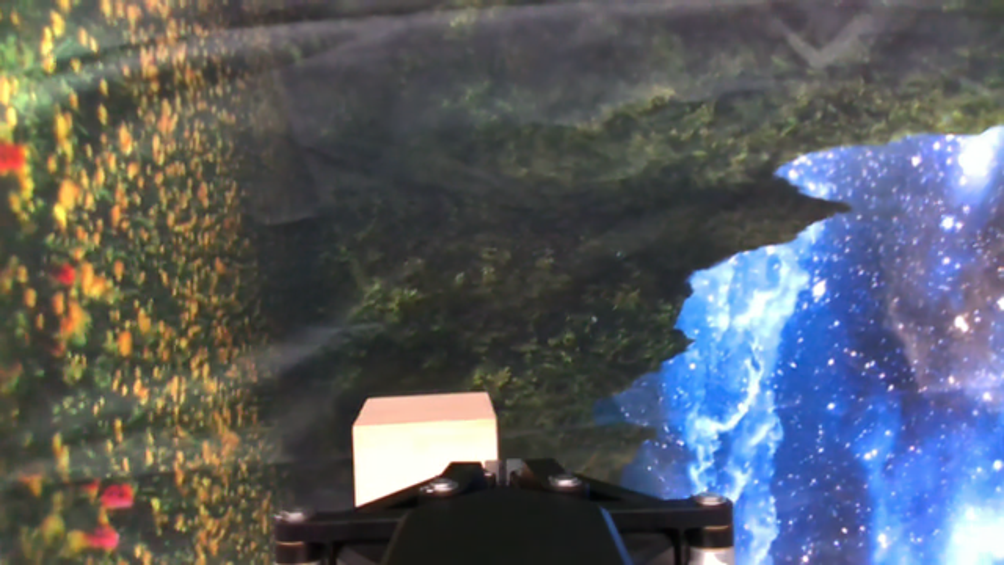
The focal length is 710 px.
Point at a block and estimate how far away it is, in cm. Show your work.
Location: (419, 432)
Endpoints: (354, 451), (498, 443)
Size in pixels = sqrt((498 - 354)^2 + (451 - 443)^2) = 144 px
Physical size ≈ 6.0 cm
Depth = focal length * physical size / size in pixels = 710 * 6.0 / 144 = 29.6 cm
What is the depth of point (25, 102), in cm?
32.9
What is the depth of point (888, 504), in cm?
37.8
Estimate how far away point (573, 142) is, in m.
0.355
